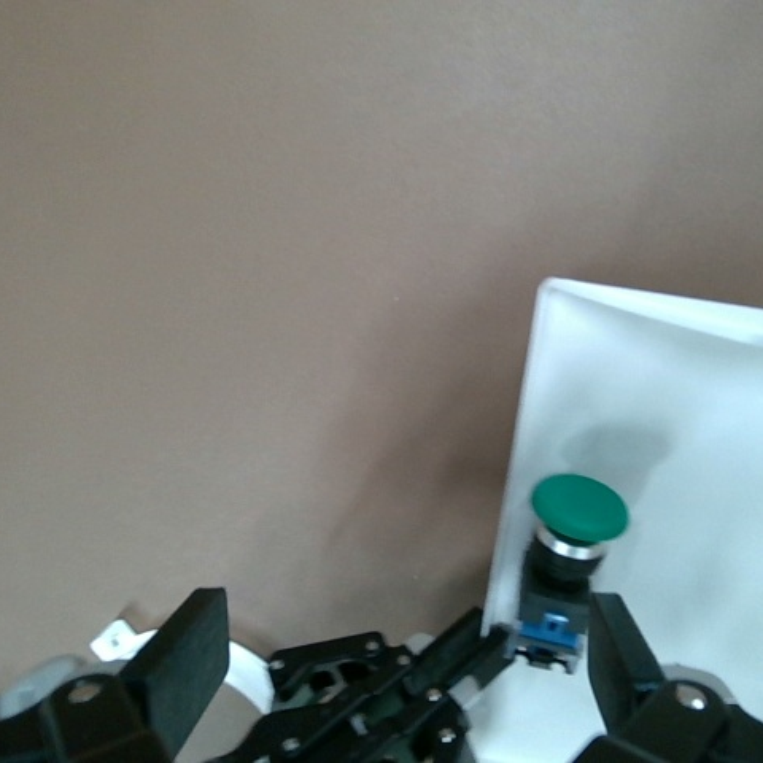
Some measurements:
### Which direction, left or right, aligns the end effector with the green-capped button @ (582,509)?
With the gripper as reference, the green-capped button @ (582,509) sits to the right.

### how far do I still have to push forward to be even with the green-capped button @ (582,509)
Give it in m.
The along-axis distance from the fingertips to the green-capped button @ (582,509) works out to 0.061 metres.

